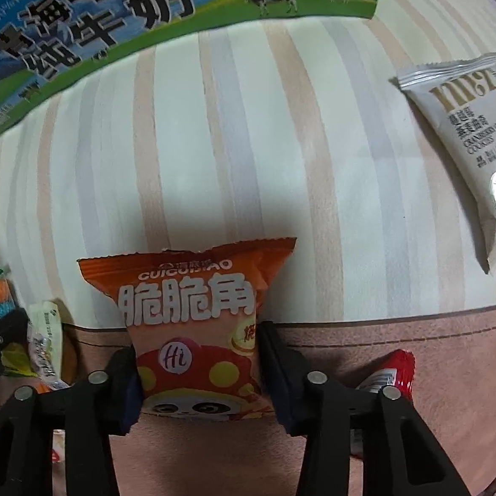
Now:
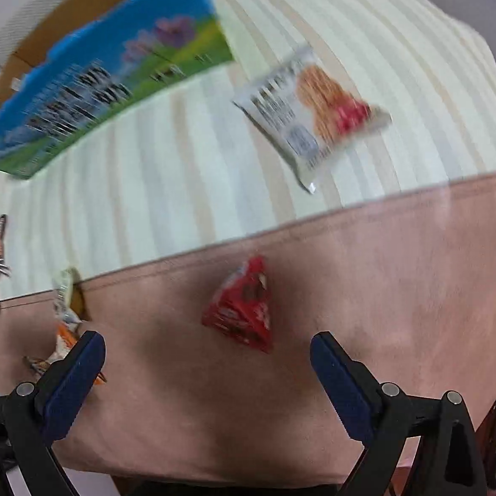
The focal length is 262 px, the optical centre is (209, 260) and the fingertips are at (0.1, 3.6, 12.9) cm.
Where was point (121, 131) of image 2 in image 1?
[165, 71]
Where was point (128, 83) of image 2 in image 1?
out of view
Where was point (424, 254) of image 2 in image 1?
out of view
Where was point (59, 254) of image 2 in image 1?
[36, 273]
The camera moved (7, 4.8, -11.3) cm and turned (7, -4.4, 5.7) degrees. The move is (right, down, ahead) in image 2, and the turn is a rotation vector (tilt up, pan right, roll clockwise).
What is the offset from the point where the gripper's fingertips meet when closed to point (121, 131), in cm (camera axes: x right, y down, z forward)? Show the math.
In image 1: (165, 71)
Lens distortion: too large to triangulate
Estimated depth: about 23.3 cm
Right of the camera: about -9.0 cm
Down from the camera: about -13.2 cm
From the fingertips = (right, down, depth) - fingertips = (-9.0, -13.2, 23.3) - (0.1, 3.6, 12.9) = (-9.1, -16.8, 10.4) cm
Would closing now pinch that exact spot? no
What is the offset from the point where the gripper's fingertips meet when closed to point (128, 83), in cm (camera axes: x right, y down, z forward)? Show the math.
In image 1: out of view, so can't triangulate
Estimated depth: about 20.3 cm
Right of the camera: about -7.9 cm
Down from the camera: about -17.3 cm
From the fingertips = (right, down, depth) - fingertips = (-7.9, -17.3, 20.3) - (0.1, 3.6, 12.9) = (-8.0, -20.9, 7.4) cm
Would closing now pinch that exact spot? no
